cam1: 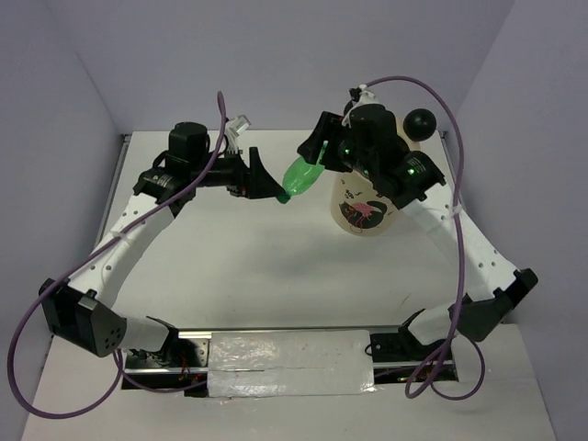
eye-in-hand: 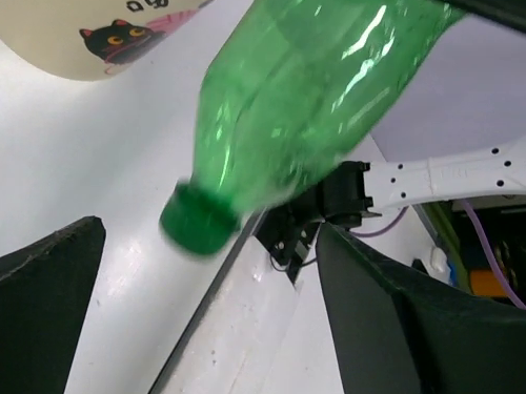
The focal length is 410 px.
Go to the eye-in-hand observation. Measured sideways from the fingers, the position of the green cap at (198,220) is 0.004 m left.
